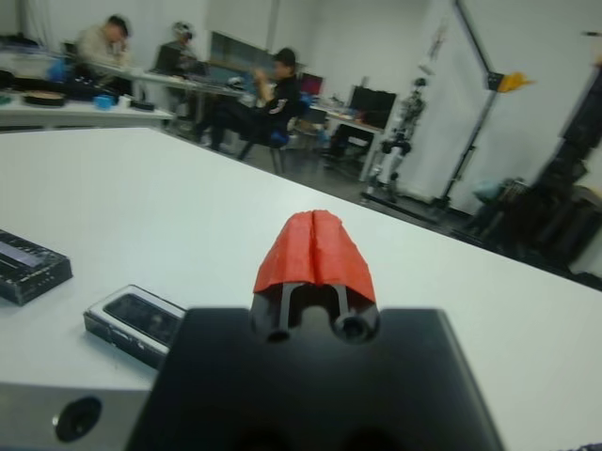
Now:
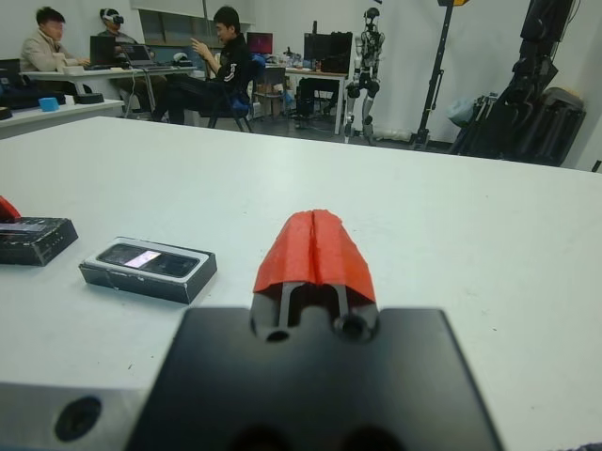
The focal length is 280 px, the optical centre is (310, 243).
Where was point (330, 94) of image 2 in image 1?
[363, 142]
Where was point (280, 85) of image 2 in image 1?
[319, 125]
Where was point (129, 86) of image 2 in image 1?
[181, 96]
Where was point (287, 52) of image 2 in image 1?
[332, 97]
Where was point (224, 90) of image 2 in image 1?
[267, 120]
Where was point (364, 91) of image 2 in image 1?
[396, 149]
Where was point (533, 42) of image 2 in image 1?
[571, 145]
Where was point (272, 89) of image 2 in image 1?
[310, 126]
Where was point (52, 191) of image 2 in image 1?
[80, 204]
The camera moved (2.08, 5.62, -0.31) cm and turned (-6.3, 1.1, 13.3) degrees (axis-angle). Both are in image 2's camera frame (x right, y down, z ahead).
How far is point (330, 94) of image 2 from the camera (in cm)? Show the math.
In image 1: (363, 142)
Lens distortion: small
With the camera's turn undone = (363, 142) rotated by (6.3, -1.1, -13.3) degrees = (331, 97)
Shift in y = 97 - 94 = 3 px, too small to triangulate
Estimated depth ~ 376.5 cm
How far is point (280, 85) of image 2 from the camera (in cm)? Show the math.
In image 1: (319, 125)
Lens distortion: small
With the camera's turn undone = (319, 125) rotated by (6.3, -1.1, -13.3) degrees = (281, 89)
Shift in y = 89 - 85 = 4 px, too small to triangulate
Estimated depth ~ 381.7 cm
